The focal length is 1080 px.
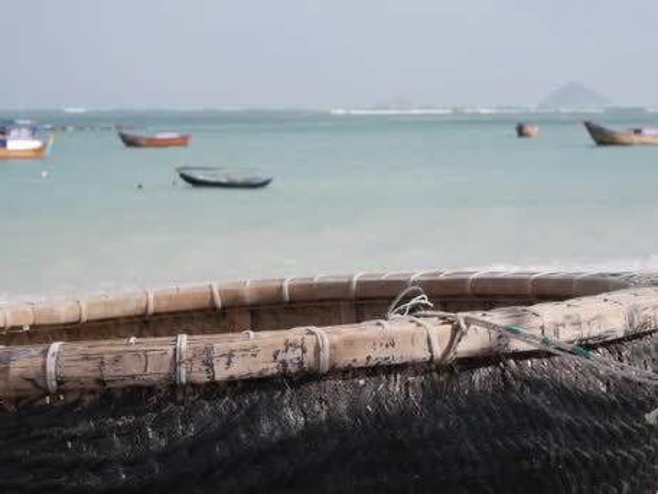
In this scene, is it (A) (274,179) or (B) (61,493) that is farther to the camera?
(A) (274,179)

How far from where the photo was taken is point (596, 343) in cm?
242

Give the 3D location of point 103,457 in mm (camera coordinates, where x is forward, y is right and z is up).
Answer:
(2166, -453, -422)

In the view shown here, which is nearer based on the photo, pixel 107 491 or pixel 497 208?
pixel 107 491

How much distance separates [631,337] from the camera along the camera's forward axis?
99.1 inches

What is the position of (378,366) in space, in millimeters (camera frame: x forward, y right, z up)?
(2218, 103, -246)

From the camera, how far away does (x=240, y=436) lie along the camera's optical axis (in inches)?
86.7

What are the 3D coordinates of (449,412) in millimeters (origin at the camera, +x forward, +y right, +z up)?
(2282, 256, -351)

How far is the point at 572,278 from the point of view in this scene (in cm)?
329

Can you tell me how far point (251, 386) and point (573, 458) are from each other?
0.77 m

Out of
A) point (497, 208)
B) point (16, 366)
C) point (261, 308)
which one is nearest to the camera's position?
point (16, 366)

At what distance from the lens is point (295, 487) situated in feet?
7.32

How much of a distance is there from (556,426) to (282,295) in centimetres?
149

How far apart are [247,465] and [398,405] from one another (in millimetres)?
338

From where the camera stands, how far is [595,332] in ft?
7.84

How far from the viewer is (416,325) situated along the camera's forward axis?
7.29 feet

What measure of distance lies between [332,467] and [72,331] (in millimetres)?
1595

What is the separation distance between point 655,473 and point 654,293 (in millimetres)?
456

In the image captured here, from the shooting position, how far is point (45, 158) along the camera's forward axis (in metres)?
36.0

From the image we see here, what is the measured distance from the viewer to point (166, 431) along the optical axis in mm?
2174

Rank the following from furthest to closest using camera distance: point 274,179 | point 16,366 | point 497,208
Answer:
point 274,179 > point 497,208 > point 16,366

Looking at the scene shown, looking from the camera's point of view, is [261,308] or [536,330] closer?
[536,330]

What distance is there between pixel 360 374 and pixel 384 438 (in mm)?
150
